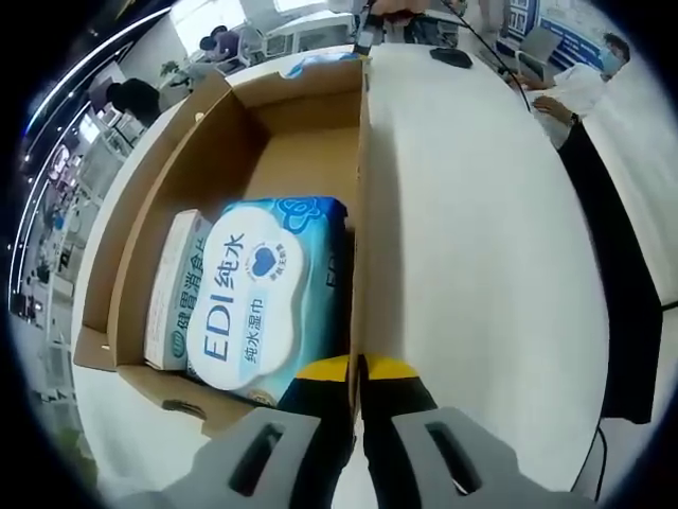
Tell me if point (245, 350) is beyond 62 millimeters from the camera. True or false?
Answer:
True
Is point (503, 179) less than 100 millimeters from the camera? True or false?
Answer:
False
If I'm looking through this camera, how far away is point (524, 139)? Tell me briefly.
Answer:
Its depth is about 207 millimeters.
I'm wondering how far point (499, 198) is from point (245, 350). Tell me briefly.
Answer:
It comes to 238 millimeters.
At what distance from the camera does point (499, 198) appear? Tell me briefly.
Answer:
Somewhere near 178 millimeters.
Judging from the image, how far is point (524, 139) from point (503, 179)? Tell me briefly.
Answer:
I get 116 millimeters.
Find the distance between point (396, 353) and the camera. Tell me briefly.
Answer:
Somewhere near 145 millimeters.
